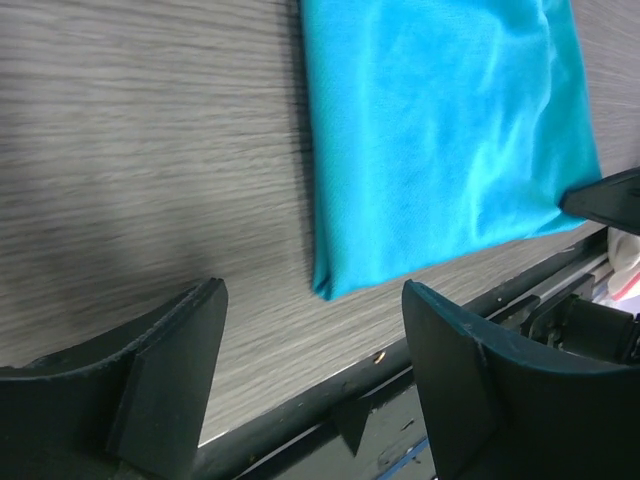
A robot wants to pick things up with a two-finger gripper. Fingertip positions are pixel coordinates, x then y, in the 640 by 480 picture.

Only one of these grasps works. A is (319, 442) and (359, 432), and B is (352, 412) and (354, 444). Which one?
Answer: B

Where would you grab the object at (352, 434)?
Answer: [[344, 411], [346, 457]]

